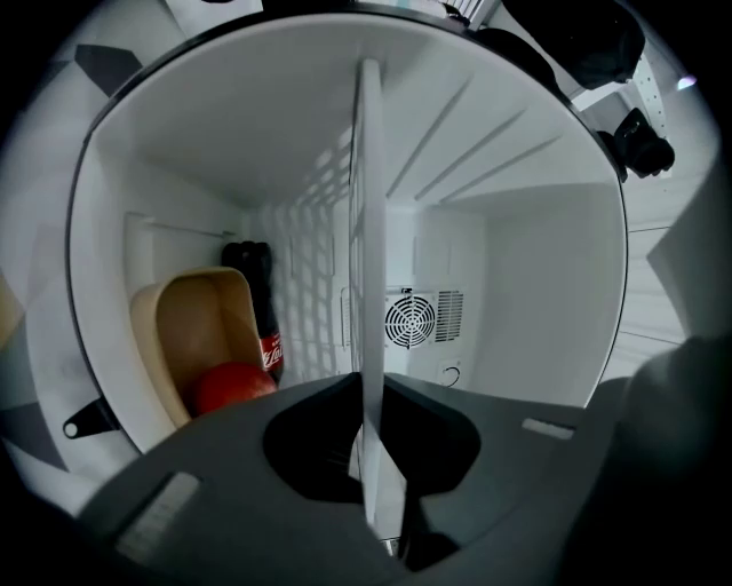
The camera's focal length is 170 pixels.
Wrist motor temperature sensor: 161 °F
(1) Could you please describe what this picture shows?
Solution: A gripper is positioned over an open white container split by a central divider, with a tan bin, a red rounded object and a dark bottle on the left and a vented fan grille on the right.
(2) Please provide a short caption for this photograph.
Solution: Interior of a divided white cooler
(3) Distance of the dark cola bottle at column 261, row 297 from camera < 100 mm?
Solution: No
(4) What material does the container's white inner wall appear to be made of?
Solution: White plastic
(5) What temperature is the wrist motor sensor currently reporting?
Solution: The wrist motor sensor is reporting 161 °F.
